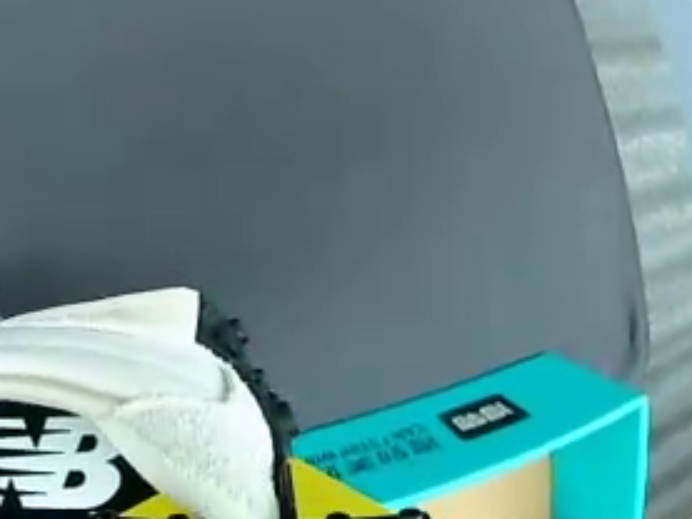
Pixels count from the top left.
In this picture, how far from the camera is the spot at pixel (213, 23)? 15.1 inches
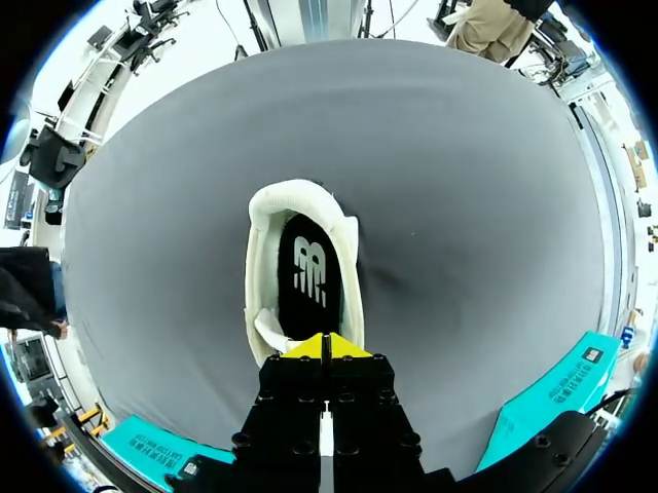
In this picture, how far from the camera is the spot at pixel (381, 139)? 8.8 inches
